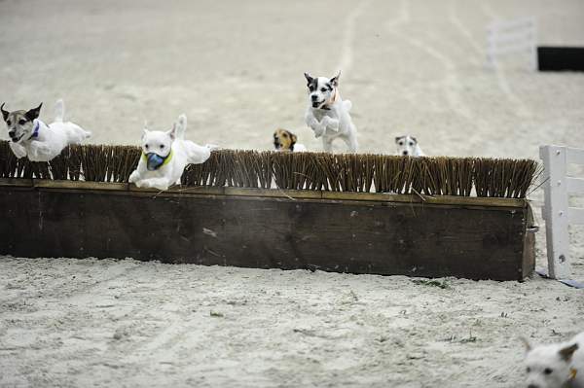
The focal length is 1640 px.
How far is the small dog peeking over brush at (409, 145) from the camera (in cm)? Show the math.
Edges: (395, 137), (424, 155)
Real span parallel to the image plane ≈ 38.8 cm
Span in the image = √((424 - 395)² + (155 - 137)²) = 34 px
Depth = focal length × real span / span in the image = 1640 × 38.8 / 34 = 1871.5 cm
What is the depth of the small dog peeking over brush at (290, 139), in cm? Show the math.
Edges: (273, 145), (305, 147)
Real span parallel to the image plane ≈ 34.0 cm
Span in the image = √((305 - 273)² + (147 - 145)²) = 32 px
Depth = focal length × real span / span in the image = 1640 × 34.0 / 32 = 1742.5 cm
